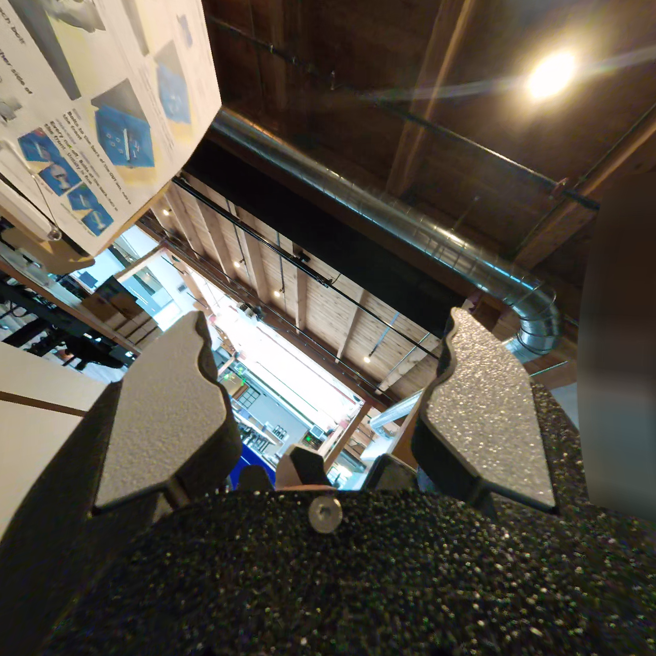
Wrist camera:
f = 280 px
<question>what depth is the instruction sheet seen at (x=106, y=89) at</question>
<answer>About 0.33m</answer>
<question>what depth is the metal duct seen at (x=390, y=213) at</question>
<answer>About 2.12m</answer>
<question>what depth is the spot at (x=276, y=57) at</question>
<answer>About 2.19m</answer>
